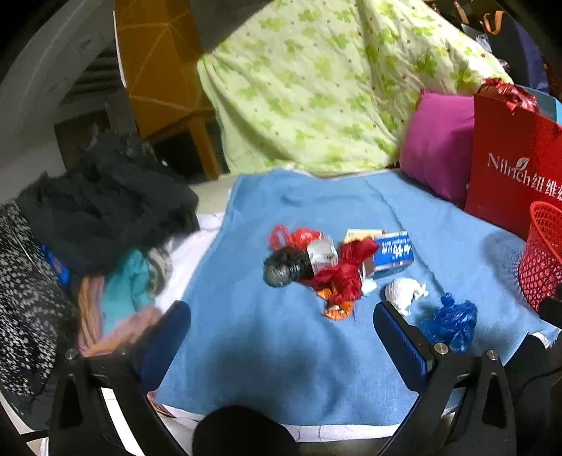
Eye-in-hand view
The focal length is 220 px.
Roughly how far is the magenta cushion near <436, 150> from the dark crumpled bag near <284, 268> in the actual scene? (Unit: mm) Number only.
554
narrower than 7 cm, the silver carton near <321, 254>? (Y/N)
Y
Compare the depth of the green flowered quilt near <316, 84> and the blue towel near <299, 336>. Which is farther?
green flowered quilt
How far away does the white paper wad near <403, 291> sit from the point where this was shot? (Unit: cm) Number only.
28.2
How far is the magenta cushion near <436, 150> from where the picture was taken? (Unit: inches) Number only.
18.5
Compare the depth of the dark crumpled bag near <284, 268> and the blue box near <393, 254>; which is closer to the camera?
blue box
